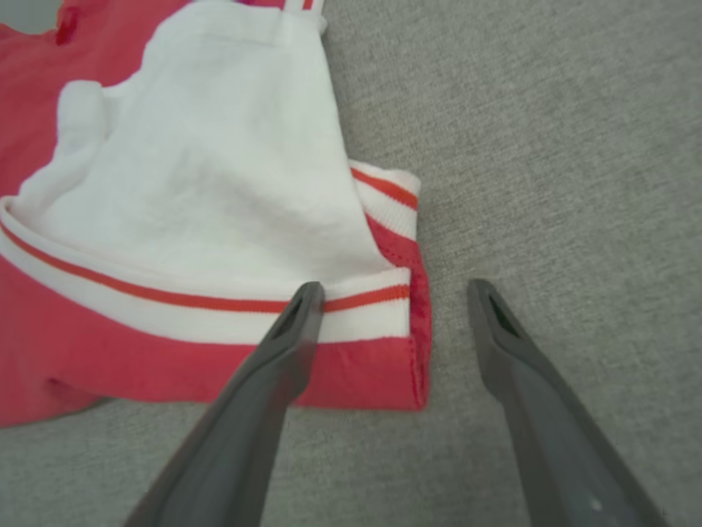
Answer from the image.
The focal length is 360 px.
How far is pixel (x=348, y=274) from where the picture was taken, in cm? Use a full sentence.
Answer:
Measured from the camera, pixel (x=348, y=274) is 10.4 cm away.
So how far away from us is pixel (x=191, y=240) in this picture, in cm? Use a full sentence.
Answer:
Looking through the camera, pixel (x=191, y=240) is about 11.9 cm away.
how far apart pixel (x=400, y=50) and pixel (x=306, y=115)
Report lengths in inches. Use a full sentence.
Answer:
The 3D distance between pixel (x=400, y=50) and pixel (x=306, y=115) comes to 1.7 in.
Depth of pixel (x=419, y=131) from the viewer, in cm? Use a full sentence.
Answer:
The camera is separated from pixel (x=419, y=131) by 11.4 cm.
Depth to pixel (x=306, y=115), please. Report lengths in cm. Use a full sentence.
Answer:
The distance between the lens and pixel (x=306, y=115) is 11.5 cm.
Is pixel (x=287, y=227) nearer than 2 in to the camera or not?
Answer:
No.
